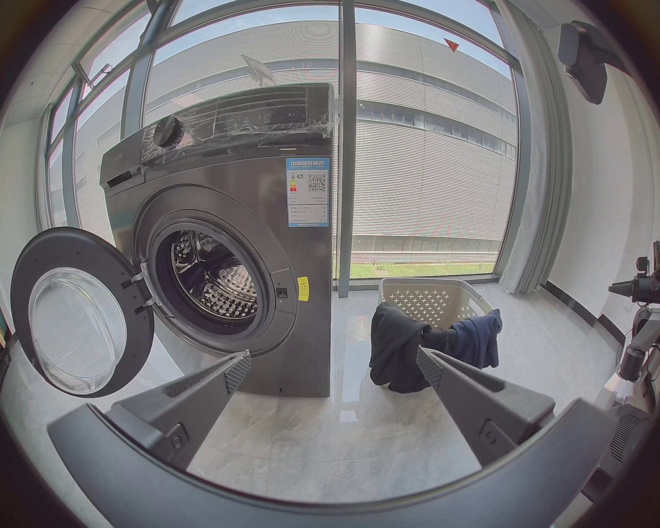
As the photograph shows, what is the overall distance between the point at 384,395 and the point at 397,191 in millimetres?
1062

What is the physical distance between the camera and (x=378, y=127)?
33.30 inches

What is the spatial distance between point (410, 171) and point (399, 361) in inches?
40.89

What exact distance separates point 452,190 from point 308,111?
1.213 metres

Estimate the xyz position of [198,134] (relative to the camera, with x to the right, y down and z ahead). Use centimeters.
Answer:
(-21.4, -21.1, 21.1)

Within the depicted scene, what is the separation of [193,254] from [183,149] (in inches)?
20.74

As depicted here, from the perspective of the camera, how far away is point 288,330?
1.274 feet

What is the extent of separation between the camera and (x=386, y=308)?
18.33 inches

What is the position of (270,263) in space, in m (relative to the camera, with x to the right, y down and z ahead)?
(-0.110, 0.000, 0.326)

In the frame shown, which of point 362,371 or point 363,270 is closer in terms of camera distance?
point 362,371

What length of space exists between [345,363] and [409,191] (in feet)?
3.361

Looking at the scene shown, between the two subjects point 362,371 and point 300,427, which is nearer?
point 300,427

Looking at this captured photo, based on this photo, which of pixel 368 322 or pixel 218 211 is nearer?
pixel 218 211

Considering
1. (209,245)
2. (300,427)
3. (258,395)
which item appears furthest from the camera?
(209,245)

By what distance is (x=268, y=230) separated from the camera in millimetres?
292

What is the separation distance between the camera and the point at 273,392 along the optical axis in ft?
1.686

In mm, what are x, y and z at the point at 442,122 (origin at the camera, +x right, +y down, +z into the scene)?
(713, -884, 818)

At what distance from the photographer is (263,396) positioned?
20.95 inches

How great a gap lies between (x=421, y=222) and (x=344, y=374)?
1.021m

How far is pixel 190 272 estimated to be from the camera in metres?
0.559

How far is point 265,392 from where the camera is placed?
20.34 inches

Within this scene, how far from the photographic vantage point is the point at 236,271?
25.00 inches

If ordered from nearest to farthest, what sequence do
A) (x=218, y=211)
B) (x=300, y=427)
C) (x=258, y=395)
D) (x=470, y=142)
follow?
(x=218, y=211)
(x=300, y=427)
(x=258, y=395)
(x=470, y=142)
